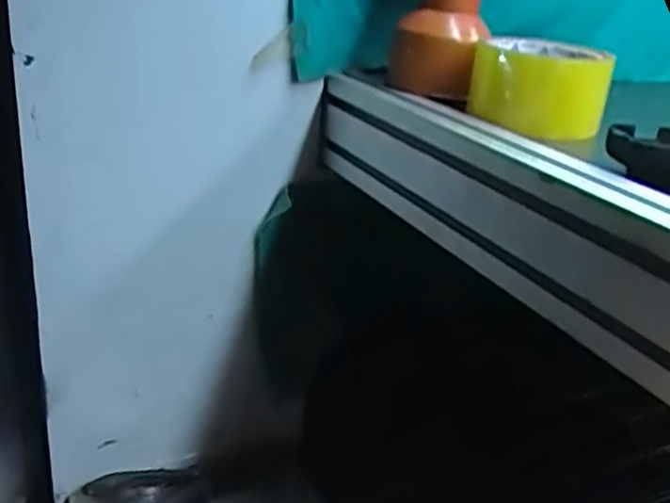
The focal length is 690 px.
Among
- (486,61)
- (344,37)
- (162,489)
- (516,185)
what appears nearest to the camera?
(516,185)

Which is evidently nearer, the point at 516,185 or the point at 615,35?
the point at 516,185

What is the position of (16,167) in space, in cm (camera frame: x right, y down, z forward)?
(-29.2, -7.7, 63.2)

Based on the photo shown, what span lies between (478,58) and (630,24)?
32.3 cm

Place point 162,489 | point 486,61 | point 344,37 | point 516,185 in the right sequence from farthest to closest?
1. point 162,489
2. point 344,37
3. point 486,61
4. point 516,185

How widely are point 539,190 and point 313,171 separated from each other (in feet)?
0.90

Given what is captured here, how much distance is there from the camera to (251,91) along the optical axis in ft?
2.02

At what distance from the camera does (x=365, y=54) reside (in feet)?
2.03

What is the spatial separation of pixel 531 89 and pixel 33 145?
36.8 cm

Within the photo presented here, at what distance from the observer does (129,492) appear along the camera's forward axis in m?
0.66

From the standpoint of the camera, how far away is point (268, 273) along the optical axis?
678 mm

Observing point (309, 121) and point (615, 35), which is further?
point (615, 35)

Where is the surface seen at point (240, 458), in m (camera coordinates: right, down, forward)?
(-0.101, 0.221, 0.740)

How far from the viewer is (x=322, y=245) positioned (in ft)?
2.22

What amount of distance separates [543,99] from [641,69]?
0.35m

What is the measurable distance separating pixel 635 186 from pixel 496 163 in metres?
0.08

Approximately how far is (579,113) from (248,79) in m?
0.27

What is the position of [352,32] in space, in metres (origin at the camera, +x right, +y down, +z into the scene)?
(0.015, -0.191, 0.602)

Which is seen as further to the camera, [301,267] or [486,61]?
[301,267]

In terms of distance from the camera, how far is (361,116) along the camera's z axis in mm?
539

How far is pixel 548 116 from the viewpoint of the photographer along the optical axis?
48.4 centimetres

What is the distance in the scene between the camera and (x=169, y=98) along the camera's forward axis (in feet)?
1.91

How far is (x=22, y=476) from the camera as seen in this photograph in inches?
26.49
